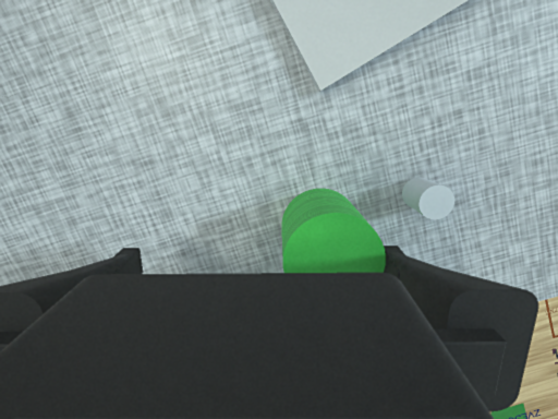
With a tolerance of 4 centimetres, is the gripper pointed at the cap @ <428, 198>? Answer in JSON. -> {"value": false}
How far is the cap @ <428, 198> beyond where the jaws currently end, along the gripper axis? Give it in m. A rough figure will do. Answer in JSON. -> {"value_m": 0.02}
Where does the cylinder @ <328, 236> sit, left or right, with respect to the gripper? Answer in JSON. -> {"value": "right"}
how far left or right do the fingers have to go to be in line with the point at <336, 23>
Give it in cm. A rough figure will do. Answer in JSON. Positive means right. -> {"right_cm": 3}
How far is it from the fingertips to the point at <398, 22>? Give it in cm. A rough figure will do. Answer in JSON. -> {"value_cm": 12}
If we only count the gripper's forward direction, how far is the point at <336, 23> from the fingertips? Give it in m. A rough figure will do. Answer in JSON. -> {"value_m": 0.04}
